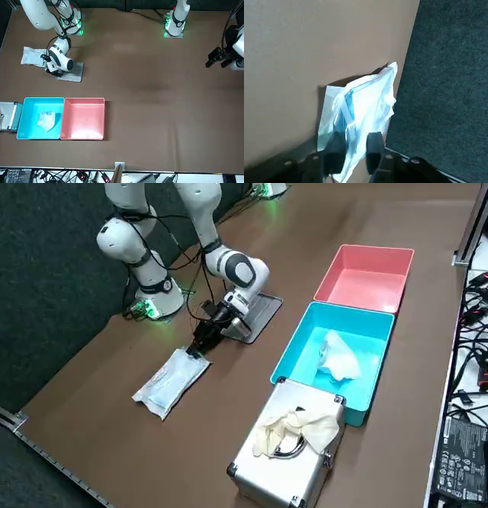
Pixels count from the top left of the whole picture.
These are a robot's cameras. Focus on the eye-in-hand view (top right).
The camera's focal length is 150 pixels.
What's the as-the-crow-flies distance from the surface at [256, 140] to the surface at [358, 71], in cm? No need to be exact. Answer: 14
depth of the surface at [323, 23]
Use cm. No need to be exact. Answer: 12
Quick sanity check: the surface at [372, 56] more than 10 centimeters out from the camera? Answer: yes
